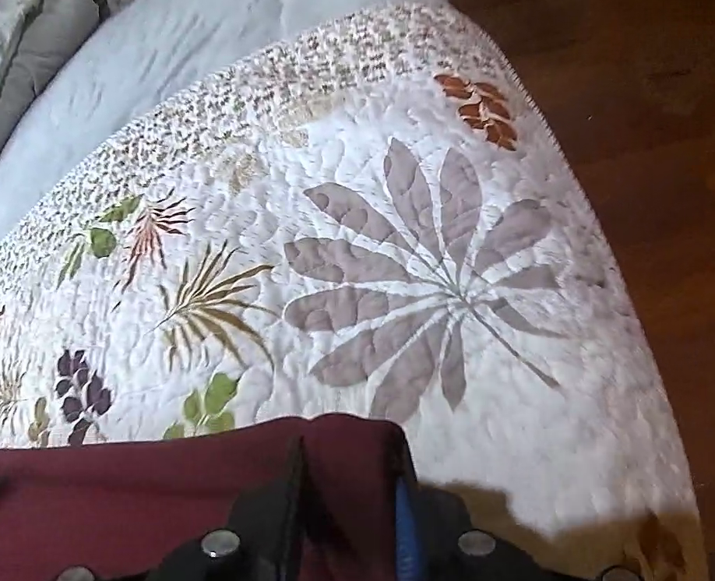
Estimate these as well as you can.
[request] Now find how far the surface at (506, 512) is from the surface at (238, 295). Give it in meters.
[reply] 0.184
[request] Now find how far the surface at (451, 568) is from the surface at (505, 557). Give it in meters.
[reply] 0.010
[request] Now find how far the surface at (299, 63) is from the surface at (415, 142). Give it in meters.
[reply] 0.189
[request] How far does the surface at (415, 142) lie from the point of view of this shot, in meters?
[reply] 0.278
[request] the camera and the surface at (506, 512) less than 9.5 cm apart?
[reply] nope
